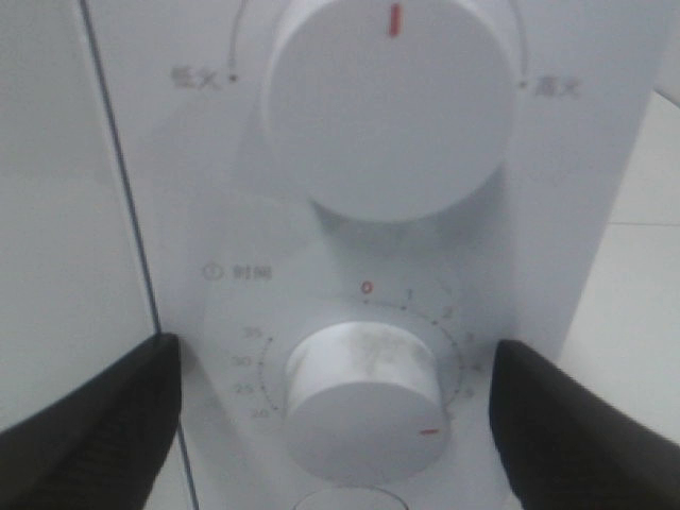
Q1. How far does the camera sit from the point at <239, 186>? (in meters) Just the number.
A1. 0.096

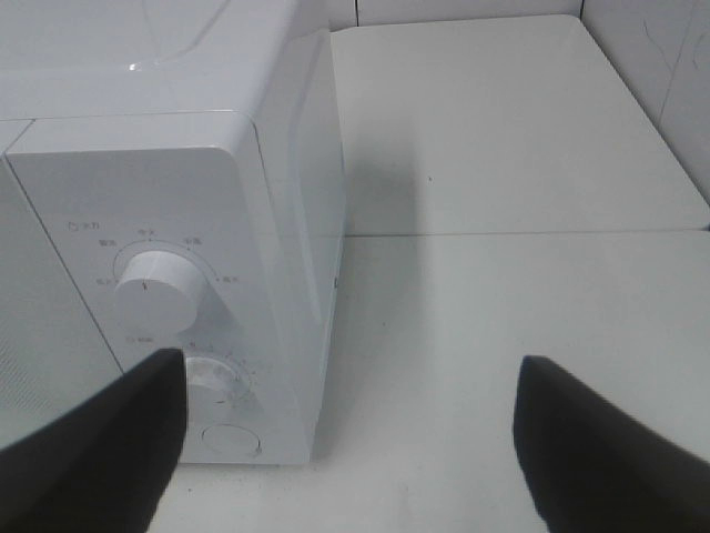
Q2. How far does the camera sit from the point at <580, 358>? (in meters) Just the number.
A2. 0.421

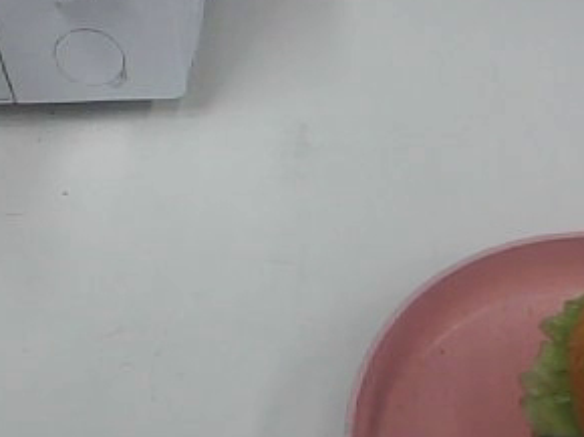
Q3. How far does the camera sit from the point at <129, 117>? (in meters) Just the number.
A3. 0.537

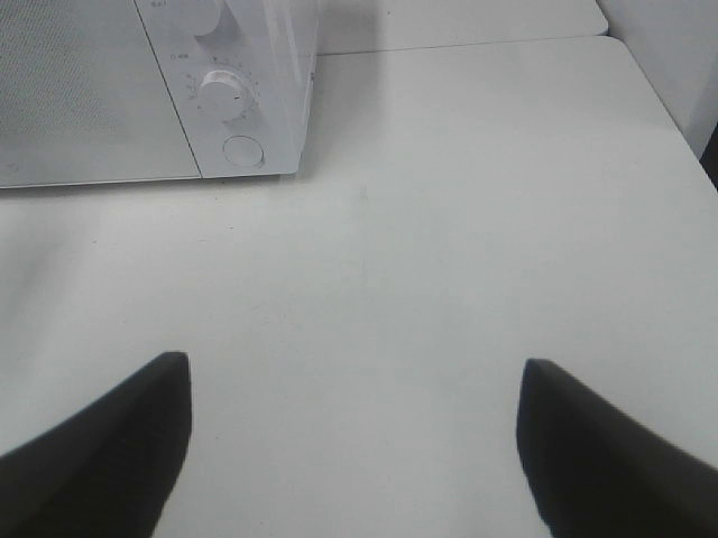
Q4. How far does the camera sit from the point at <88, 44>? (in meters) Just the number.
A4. 0.422

